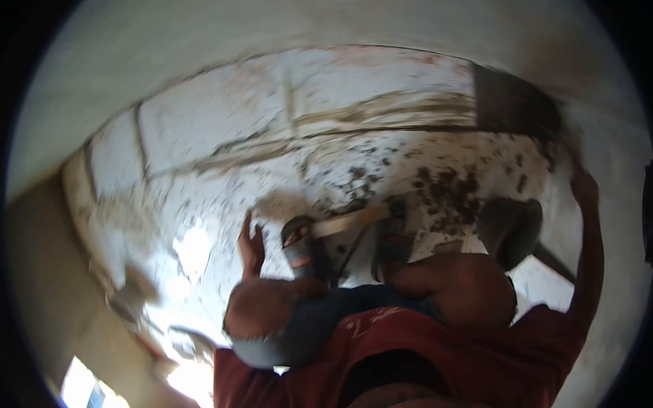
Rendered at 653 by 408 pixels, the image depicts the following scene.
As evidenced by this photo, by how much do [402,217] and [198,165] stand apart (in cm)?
56.1

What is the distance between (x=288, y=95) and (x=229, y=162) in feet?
0.744

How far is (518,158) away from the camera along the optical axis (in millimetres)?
497

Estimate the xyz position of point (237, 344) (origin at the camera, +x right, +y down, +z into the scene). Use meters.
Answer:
(-0.099, 0.152, 0.181)

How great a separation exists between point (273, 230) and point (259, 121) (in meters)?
0.294

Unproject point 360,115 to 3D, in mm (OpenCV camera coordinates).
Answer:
(79, -212, 475)

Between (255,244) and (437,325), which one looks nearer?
(437,325)

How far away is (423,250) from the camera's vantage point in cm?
60.3

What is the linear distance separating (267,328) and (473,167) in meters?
0.637

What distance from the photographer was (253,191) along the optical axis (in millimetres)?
537

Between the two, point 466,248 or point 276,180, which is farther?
point 466,248

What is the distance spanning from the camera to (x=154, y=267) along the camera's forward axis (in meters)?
0.638

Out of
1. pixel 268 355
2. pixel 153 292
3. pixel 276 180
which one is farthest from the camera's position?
pixel 153 292

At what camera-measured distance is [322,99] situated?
0.457 m

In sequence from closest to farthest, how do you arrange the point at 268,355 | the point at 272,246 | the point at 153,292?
the point at 268,355, the point at 272,246, the point at 153,292

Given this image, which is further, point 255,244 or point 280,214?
point 280,214

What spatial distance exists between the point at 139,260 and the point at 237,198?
2.094 feet

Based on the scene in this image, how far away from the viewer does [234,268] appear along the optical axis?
62.3 cm

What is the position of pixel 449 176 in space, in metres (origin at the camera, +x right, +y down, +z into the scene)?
(0.342, -0.081, 0.521)

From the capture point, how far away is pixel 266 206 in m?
0.552

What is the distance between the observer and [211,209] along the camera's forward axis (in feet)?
1.817

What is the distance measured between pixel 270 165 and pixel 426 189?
1.354 ft

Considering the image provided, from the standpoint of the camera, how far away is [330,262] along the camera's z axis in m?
0.607
